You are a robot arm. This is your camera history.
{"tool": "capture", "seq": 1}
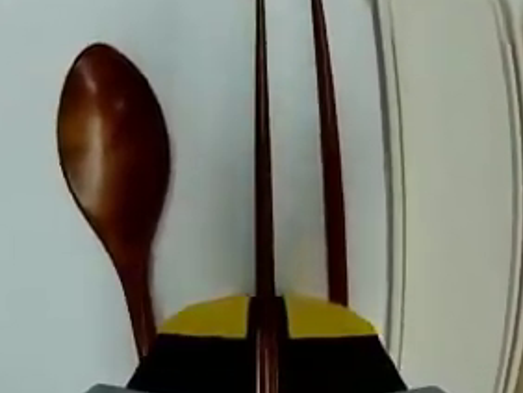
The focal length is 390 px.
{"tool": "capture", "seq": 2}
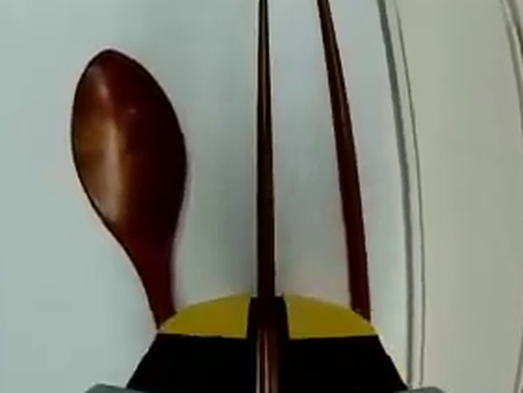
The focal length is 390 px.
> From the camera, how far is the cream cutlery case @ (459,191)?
Around 12.3 cm.
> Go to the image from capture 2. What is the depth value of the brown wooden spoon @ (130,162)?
It's about 11.7 cm away.
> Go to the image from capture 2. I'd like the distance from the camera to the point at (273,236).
12.8 cm.
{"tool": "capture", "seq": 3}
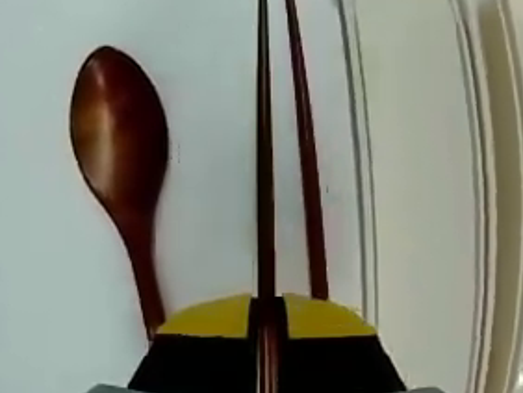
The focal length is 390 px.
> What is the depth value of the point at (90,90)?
It's about 13.2 cm away.
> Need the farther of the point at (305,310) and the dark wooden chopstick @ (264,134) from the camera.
It's the dark wooden chopstick @ (264,134).
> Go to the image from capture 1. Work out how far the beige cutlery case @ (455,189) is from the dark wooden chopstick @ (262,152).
My estimate is 6.8 cm.
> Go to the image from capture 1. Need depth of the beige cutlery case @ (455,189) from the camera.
Depth: 12.4 cm.
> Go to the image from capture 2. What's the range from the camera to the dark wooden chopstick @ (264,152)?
I'd say 12.7 cm.
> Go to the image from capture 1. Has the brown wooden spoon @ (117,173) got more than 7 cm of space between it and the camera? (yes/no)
yes
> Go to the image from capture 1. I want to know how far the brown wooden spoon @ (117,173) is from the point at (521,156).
roughly 14.1 cm
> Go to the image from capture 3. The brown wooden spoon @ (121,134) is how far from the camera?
13.4 cm from the camera.
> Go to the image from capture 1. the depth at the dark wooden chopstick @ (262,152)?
I'd say 12.6 cm.
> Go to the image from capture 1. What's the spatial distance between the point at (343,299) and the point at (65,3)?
It comes to 15.0 cm.
